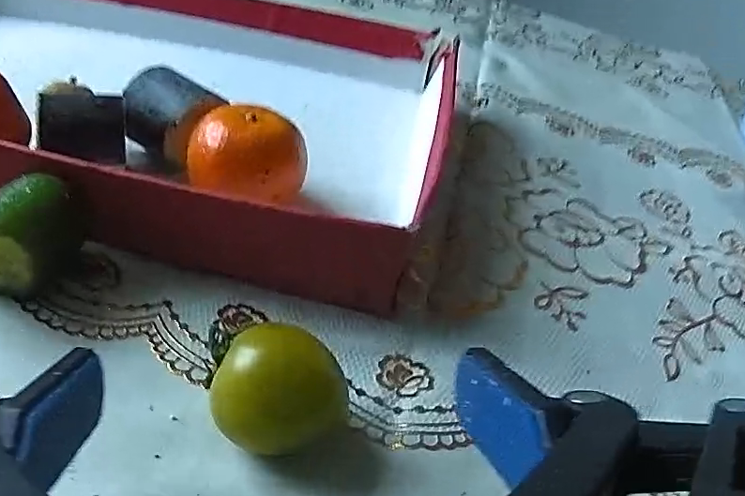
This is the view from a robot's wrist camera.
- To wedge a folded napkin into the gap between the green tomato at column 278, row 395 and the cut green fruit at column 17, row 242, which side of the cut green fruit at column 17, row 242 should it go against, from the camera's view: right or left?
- right
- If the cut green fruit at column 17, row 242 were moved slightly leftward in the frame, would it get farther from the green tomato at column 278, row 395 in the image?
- yes
